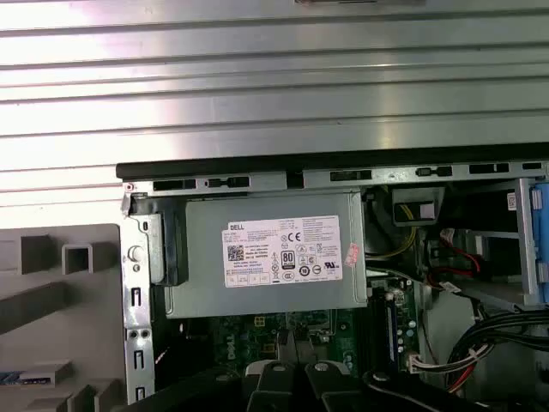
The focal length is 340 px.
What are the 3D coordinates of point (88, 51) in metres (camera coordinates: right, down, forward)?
(-0.213, -0.183, 0.385)

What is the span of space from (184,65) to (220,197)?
23.8cm

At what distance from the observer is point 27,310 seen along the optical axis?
31.5 centimetres

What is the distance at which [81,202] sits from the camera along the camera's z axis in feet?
1.24

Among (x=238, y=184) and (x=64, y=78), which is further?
(x=64, y=78)

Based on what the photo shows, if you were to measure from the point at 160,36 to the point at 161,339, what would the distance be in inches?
13.14

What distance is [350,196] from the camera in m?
0.23

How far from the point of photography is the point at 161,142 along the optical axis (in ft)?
1.26

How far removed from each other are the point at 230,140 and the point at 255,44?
0.12 metres

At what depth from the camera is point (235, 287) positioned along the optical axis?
22.2cm

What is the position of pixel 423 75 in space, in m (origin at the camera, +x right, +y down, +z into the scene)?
(0.174, -0.158, 0.394)

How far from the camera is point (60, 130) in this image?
381 millimetres

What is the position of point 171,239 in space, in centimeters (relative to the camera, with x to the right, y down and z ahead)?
(-6.5, 1.9, 21.3)

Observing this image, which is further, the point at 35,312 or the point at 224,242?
the point at 35,312

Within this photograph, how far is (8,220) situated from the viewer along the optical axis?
37.6 cm

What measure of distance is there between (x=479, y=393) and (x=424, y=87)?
0.35m

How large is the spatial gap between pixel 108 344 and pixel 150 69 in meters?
0.31

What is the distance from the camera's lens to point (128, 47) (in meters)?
0.39

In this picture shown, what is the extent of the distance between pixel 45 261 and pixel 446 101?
1.593ft

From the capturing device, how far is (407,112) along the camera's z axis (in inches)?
15.42

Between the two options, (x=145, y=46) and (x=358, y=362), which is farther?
(x=145, y=46)

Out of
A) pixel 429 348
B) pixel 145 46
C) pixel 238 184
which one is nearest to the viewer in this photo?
pixel 238 184

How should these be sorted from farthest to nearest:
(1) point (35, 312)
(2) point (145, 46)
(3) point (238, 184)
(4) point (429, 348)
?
1. (2) point (145, 46)
2. (4) point (429, 348)
3. (1) point (35, 312)
4. (3) point (238, 184)
